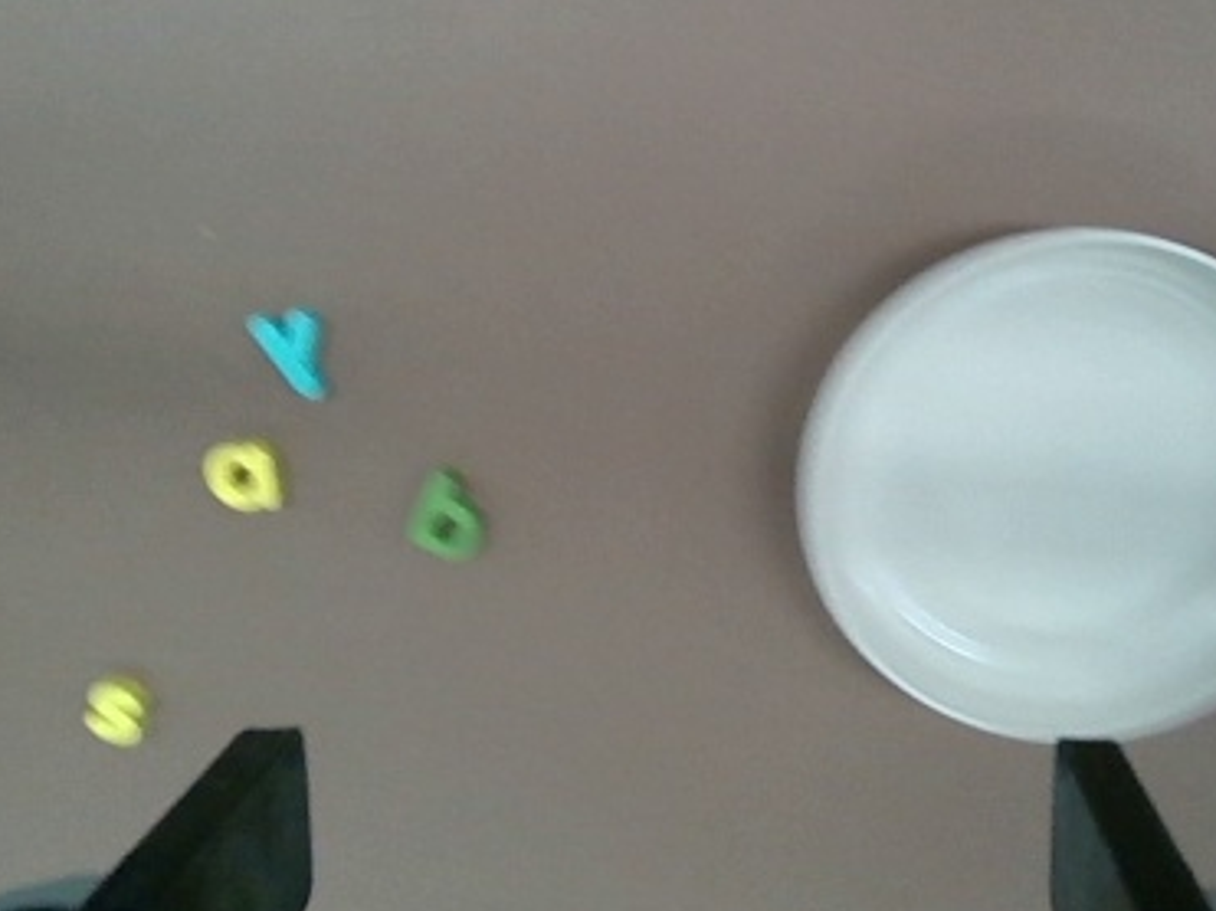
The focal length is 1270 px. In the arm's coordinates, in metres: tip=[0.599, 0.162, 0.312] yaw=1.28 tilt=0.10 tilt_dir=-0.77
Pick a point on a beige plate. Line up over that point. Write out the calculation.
Beige plate: at (1079, 483)
Spot straight below the gripper: (777, 288)
Offset right in the picture ≈ 0.113 m
Offset up in the picture ≈ -0.076 m
Picture right, in the arm's axes = (cos(yaw), sin(yaw)) = (cos(1.28), sin(1.28)) = (0.287, 0.958)
Picture up, in the arm's axes = (-sin(yaw), cos(yaw)) = (-0.958, 0.287)
Move = offset right · picture right + offset up · picture up = 0.113 · (0.287, 0.958) + (-0.076) · (-0.958, 0.287) = (0.105, 0.086) m
New position = tip + move = (0.599, 0.162) + (0.105, 0.086) = (0.704, 0.248) m
Distance to move = √(0.105² + 0.086²) = 0.136 m
Lined up already (within 0.02 m)? 0.136 ≥ 0.02, so no
